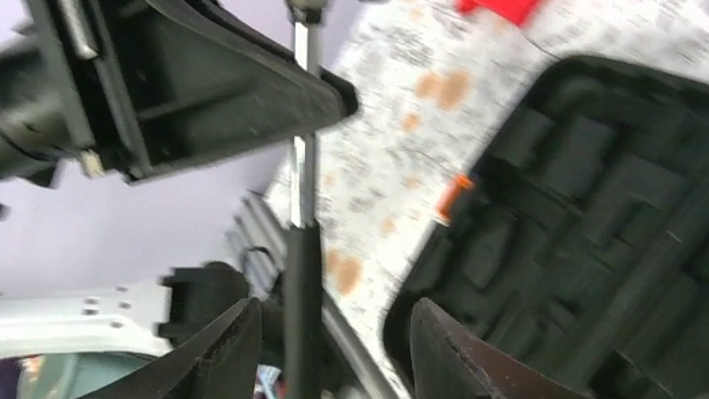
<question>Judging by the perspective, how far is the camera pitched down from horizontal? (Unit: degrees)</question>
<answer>33</answer>
